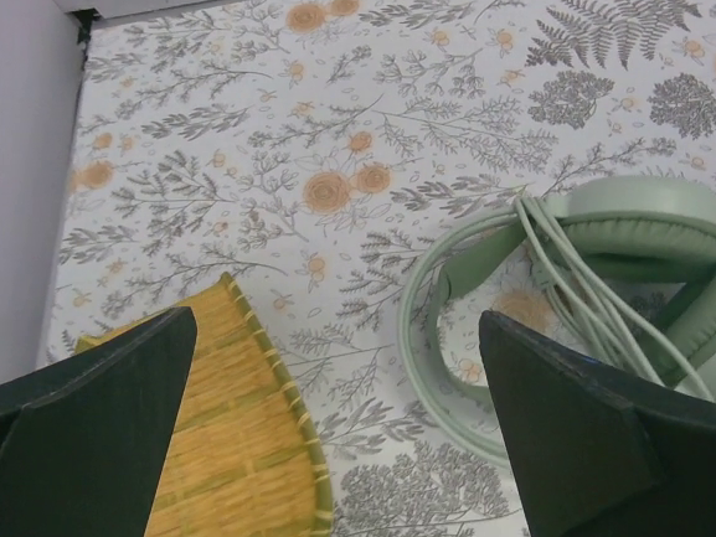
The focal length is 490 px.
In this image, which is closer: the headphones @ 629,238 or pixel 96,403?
Pixel 96,403

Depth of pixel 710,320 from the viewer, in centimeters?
25.9 cm

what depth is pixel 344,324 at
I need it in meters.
0.371 m

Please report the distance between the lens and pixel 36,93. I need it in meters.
0.469 m

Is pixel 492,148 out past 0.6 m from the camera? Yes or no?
No

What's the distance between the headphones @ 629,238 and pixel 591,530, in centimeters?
23.3 cm

